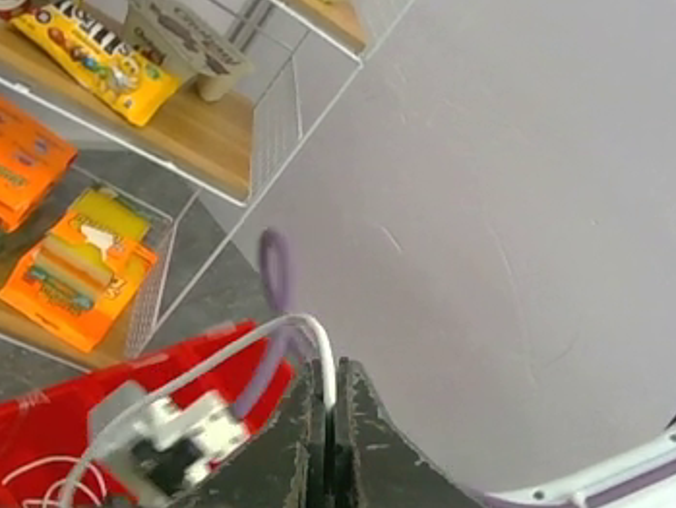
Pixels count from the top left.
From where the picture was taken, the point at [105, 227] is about 74.4 cm away.
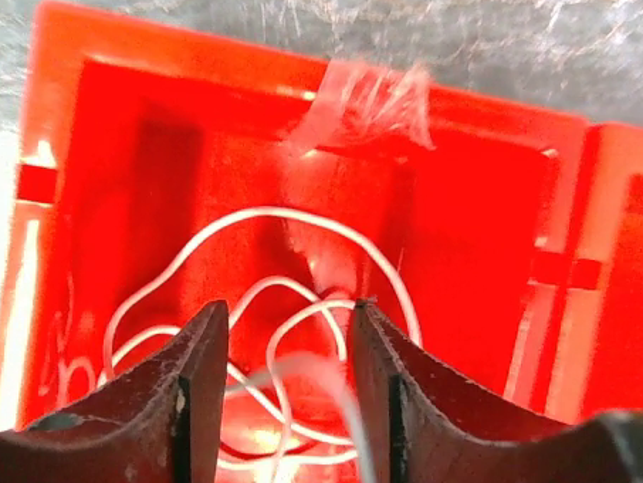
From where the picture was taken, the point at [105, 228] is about 14.3 cm away.
